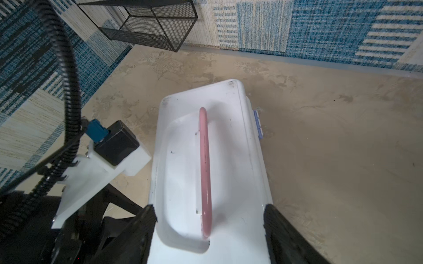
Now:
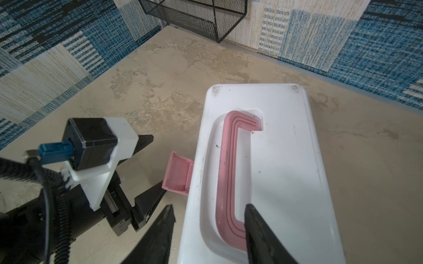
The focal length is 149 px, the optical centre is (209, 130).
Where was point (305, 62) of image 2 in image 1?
[263, 48]
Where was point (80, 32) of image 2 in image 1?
[55, 72]
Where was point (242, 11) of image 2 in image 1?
[193, 16]
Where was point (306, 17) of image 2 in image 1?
[250, 7]
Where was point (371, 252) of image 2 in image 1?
[334, 213]
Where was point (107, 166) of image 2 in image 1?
moved
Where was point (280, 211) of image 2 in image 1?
[218, 198]
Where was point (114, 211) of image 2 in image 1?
moved
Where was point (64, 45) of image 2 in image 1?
[43, 89]
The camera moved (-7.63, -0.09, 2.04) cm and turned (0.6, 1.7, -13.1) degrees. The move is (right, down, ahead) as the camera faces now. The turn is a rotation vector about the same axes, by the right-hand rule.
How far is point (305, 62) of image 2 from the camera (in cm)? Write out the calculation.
In image 1: (263, 48)
Lens distortion: small, but non-square pixels can throw off triangulation
Estimated depth ≈ 40.5 cm
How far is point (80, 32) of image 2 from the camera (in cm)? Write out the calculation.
In image 1: (55, 72)
Lens distortion: small, but non-square pixels can throw off triangulation
Estimated depth ≈ 48.2 cm
